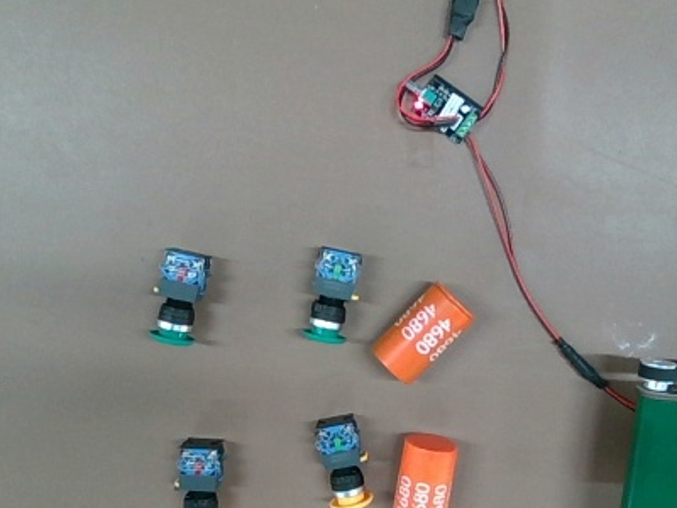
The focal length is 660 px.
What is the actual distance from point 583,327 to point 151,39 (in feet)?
1.426

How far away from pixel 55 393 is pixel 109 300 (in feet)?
0.326

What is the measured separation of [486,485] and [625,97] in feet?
1.163

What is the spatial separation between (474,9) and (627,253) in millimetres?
237

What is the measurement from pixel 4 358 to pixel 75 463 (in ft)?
0.368

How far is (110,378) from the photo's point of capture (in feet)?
1.907

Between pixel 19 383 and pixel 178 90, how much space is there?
292 mm

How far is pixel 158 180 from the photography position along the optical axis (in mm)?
566

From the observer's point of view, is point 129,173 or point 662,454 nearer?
point 662,454

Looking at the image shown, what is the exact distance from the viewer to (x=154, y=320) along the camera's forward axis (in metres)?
0.576

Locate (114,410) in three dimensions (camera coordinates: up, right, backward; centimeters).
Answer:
(-14.0, -20.0, -58.4)

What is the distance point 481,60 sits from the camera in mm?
545

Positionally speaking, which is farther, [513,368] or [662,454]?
[513,368]

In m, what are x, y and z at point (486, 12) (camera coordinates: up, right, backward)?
(0.194, 0.120, -0.543)

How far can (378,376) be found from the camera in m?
0.572

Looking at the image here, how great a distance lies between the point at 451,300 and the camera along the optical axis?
0.524m

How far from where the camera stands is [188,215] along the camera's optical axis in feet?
1.864

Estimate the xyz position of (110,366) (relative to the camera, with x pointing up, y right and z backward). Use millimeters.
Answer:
(-100, -200, -581)

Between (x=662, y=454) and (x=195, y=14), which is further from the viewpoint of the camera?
(x=195, y=14)

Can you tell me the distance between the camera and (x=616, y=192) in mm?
547

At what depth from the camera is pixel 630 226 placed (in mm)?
548
